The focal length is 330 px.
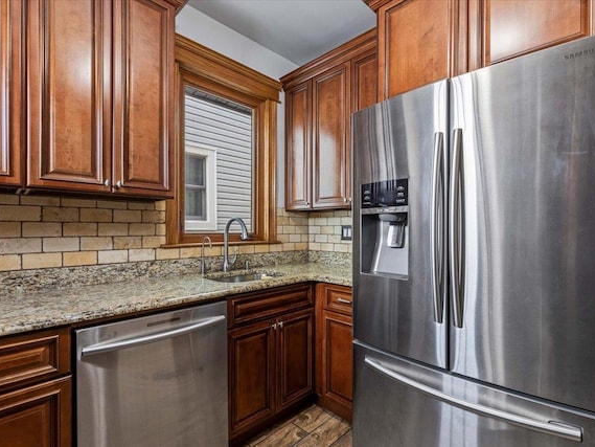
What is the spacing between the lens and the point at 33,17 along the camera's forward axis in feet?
4.54

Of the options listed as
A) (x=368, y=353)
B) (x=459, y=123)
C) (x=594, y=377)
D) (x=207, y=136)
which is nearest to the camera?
(x=594, y=377)

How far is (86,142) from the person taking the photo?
1531 millimetres

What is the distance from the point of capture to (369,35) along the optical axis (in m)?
2.23

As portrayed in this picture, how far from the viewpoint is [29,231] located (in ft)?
5.38

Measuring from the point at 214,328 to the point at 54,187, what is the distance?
0.95 meters

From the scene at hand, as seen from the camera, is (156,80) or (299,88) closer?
(156,80)

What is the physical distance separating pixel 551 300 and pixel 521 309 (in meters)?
0.09

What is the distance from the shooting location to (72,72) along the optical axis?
1484 mm

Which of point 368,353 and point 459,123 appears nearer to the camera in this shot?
point 459,123

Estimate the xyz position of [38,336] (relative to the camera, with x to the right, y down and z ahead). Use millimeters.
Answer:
(-908, 396, 1163)

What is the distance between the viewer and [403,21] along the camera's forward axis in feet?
5.78

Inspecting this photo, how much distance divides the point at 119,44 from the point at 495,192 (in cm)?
180

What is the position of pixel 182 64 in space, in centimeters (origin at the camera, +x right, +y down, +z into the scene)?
(-78, -107, 223)

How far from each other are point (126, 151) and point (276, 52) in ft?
5.82

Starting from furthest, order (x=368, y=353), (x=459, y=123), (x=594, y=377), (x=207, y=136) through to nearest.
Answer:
(x=207, y=136)
(x=368, y=353)
(x=459, y=123)
(x=594, y=377)

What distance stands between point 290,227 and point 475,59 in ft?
6.05

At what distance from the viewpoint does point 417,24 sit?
1699 mm

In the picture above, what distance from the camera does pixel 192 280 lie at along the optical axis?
201cm

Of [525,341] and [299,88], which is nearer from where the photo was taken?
[525,341]

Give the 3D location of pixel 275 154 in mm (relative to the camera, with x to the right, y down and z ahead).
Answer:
(-187, -587, 2818)

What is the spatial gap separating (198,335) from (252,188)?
147 cm

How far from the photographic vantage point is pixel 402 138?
56.7 inches
